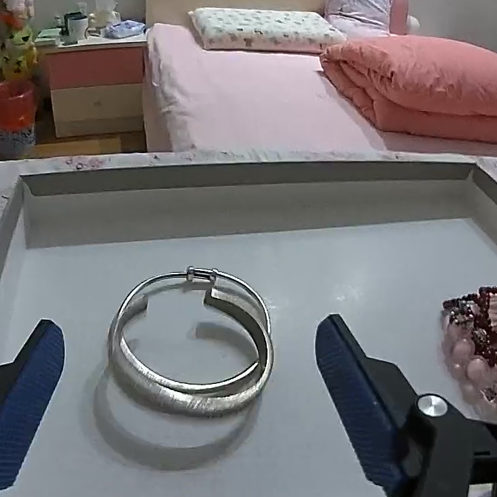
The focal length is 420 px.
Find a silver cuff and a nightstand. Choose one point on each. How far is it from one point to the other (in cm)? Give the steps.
Silver cuff: at (227, 397), depth ≈ 16.2 cm
Nightstand: at (95, 76), depth ≈ 179.1 cm
Offset in the image plane ≈ 83.4 cm
Depth offset = 179.1 - 16.2 = 162.9 cm
Distance = √(offset in the image plane² + depth offset²) = √(83.4² + 162.9²) = 183.0 cm
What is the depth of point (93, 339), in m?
0.183
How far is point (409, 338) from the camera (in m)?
0.185
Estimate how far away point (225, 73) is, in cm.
142.2
